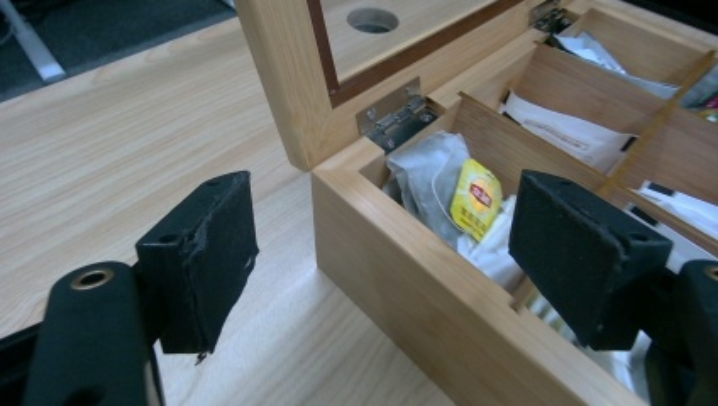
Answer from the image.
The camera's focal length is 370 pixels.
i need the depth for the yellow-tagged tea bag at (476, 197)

0.156 metres

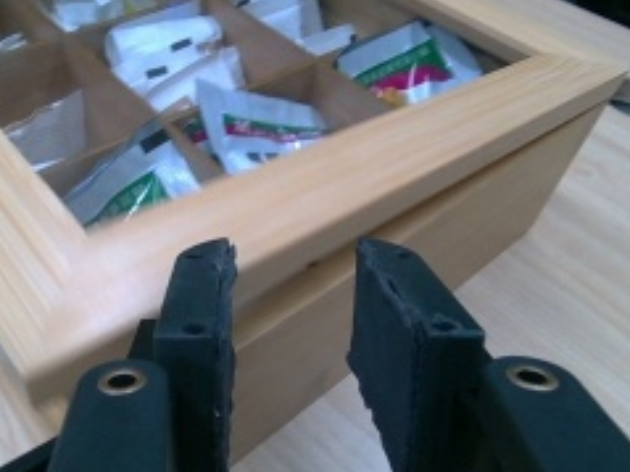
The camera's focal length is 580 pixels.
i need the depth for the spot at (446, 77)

0.248 metres

